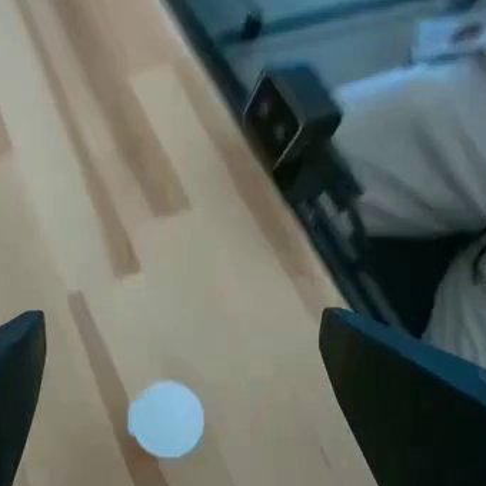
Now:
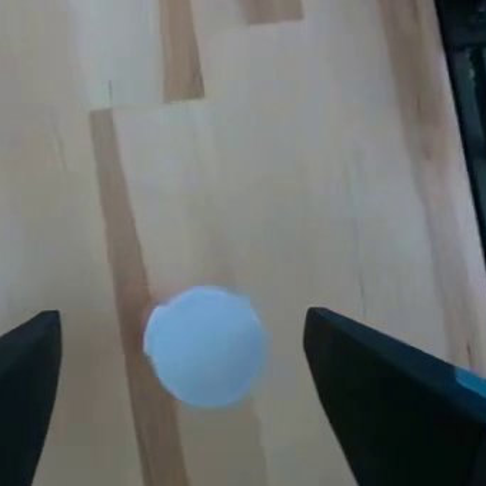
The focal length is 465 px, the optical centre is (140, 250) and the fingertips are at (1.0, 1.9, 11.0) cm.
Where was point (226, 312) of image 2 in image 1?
[174, 391]
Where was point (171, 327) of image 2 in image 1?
[143, 409]
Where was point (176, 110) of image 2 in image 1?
[123, 281]
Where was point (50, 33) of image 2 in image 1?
[32, 253]
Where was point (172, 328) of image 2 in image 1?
[143, 409]
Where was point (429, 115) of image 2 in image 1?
[292, 246]
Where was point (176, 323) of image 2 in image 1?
[146, 406]
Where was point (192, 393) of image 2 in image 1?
[165, 448]
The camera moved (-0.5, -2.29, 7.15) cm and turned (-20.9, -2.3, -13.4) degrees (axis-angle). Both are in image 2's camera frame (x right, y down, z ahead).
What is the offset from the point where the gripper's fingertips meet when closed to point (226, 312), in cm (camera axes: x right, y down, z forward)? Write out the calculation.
In image 1: (174, 391)
Lens distortion: small
Corrected for the turn = (174, 391) rotated by (20.9, 2.3, 13.4) degrees = (178, 225)
Parallax in y = 225 − 312 = -87 px
Pixels from centre = 225 − 250 = -25 px
Depth = (focal length × move down − pixels from centre × move ahead) / parallax = (465 × (-2.29) − (-25) × 7.15) / (-87) = (-1064.85 − (-178.75)) / (-87) = -886.1 / (-87) = 10.2 cm
Right of the camera = (x − centre x) × depth / focal length = (226 − 140) × 10.2 / 465 = 1.9 cm
Down from the camera = (y − centre y) × depth / focal length = (312 − 250) × 10.2 / 465 = 1.4 cm
Offset = (right, down, depth) − fingertips = (1.9, 1.4, 10.2) − (1.0, 1.9, 11.0) = (0.9, -0.5, -0.8) cm
Between the fingers? yes
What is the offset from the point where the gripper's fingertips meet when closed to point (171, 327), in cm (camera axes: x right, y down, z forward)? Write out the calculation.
In image 1: (143, 409)
Lens distortion: small
Corrected for the turn = (143, 409) rotated by (20.9, 2.3, 13.4) degrees = (145, 234)
Parallax in y = 234 − 327 = -93 px
Pixels from centre = 234 − 250 = -16 px
Depth = (focal length × move down − pixels from centre × move ahead) / parallax = (465 × (-2.29) − (-16) × 7.15) / (-93) = (-1064.85 − (-114.4)) / (-93) = -950.45 / (-93) = 10.2 cm
Right of the camera = (x − centre x) × depth / focal length = (171 − 140) × 10.2 / 465 = 0.7 cm
Down from the camera = (y − centre y) × depth / focal length = (327 − 250) × 10.2 / 465 = 1.7 cm
Offset = (right, down, depth) − fingertips = (0.7, 1.7, 10.2) − (1.0, 1.9, 11.0) = (-0.3, -0.2, -0.8) cm
Between the fingers? yes
